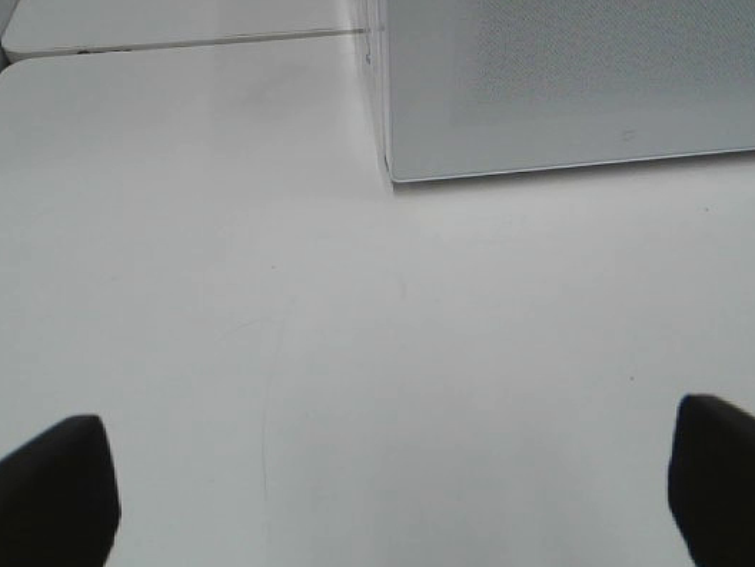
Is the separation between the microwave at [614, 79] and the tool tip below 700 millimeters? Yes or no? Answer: Yes.
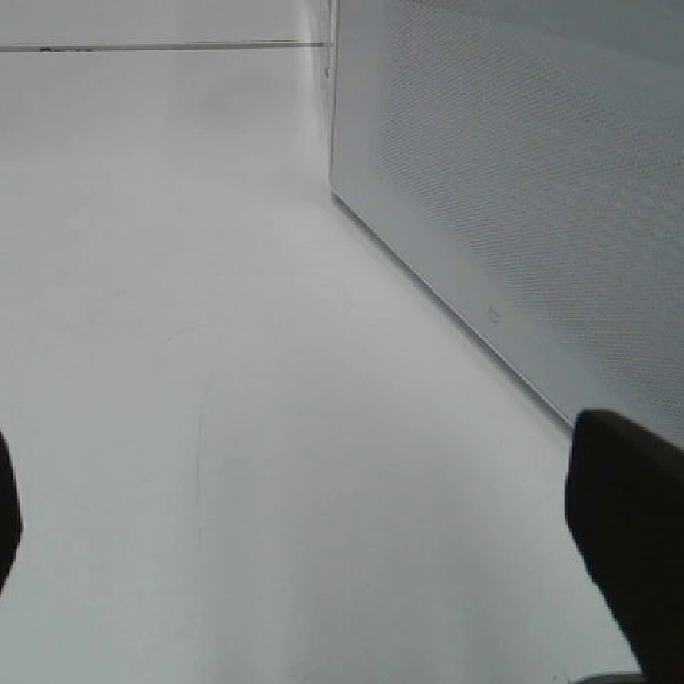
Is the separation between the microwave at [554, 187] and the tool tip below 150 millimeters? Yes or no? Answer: No.
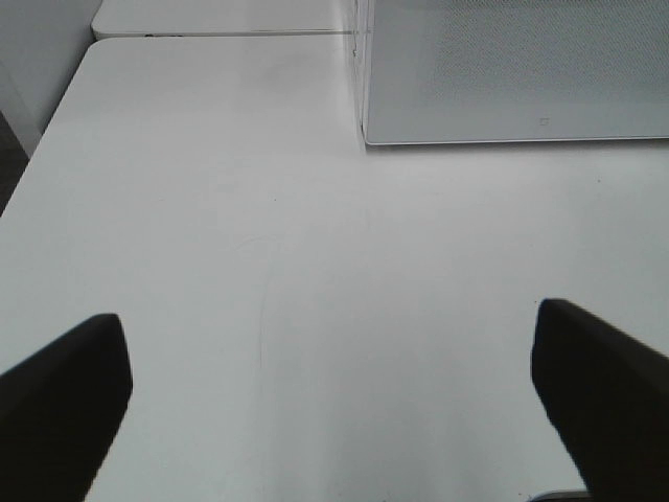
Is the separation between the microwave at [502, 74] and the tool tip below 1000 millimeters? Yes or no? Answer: Yes.
